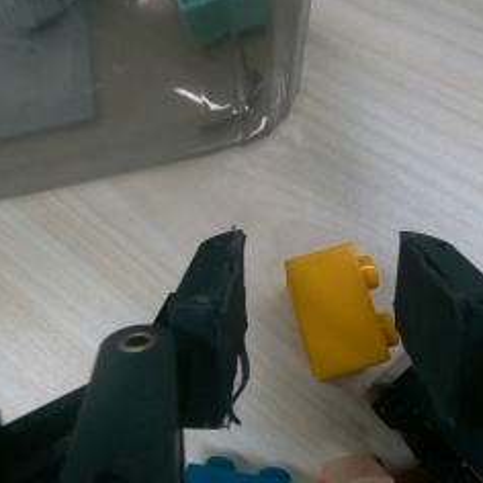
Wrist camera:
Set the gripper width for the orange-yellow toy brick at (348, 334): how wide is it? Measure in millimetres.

19 mm.

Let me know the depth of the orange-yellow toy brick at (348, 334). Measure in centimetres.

11.2 cm.

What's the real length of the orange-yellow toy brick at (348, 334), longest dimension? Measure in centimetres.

3.1 cm.

